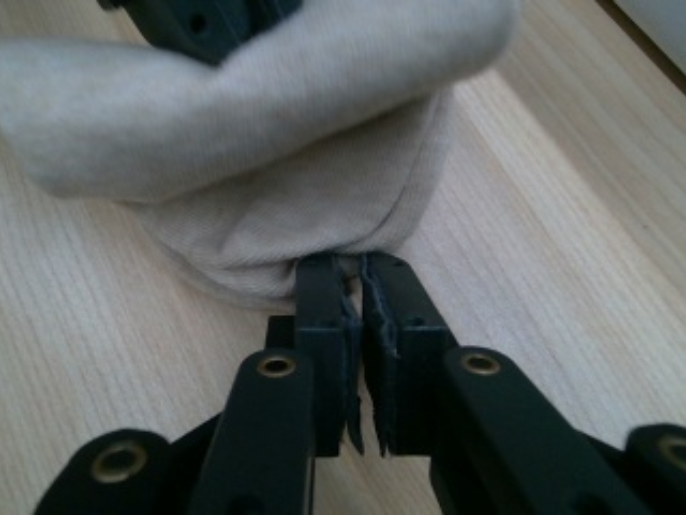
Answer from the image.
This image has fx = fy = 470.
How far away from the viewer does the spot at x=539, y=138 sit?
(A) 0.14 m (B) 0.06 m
A
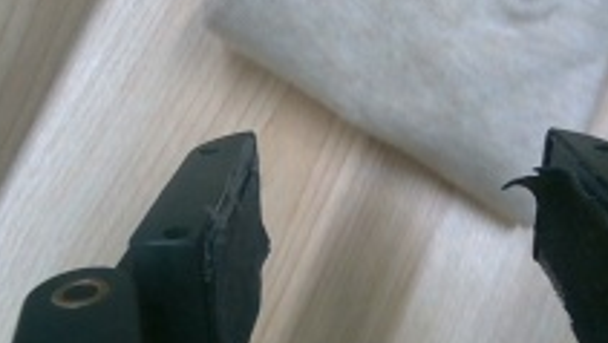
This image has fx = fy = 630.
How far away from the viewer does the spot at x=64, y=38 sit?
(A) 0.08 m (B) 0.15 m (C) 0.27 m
B
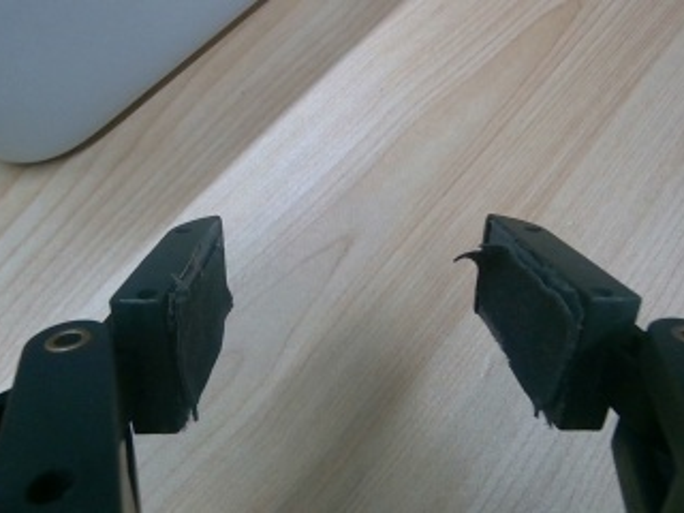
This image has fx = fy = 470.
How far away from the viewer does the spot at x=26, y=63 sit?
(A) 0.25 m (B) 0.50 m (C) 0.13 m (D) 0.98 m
C
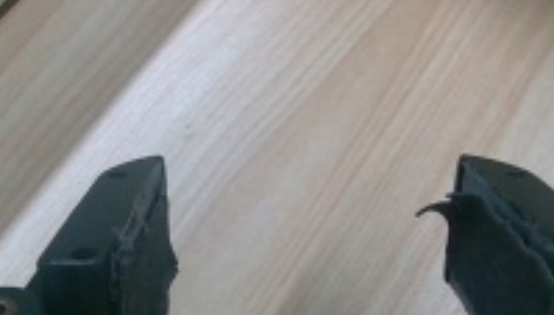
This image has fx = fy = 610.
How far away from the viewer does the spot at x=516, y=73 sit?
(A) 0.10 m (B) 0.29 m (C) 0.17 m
C
